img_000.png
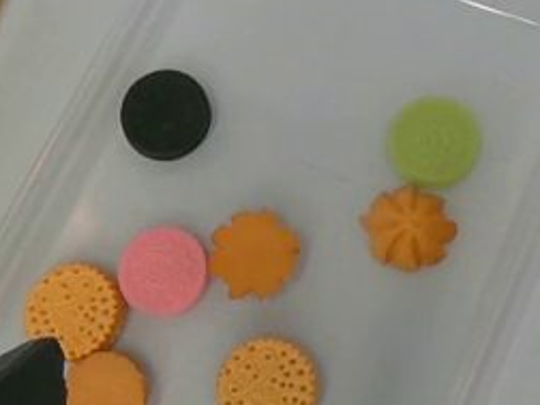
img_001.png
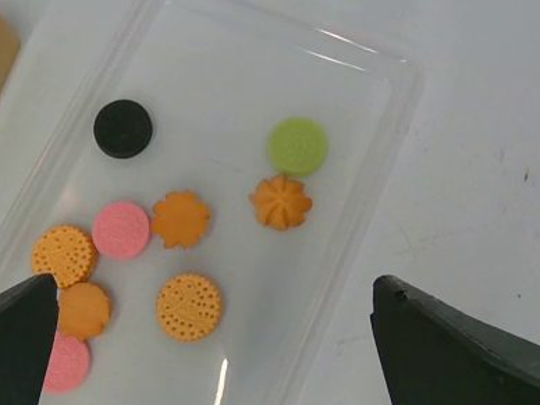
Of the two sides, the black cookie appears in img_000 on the left.
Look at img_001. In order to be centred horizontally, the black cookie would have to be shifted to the right.
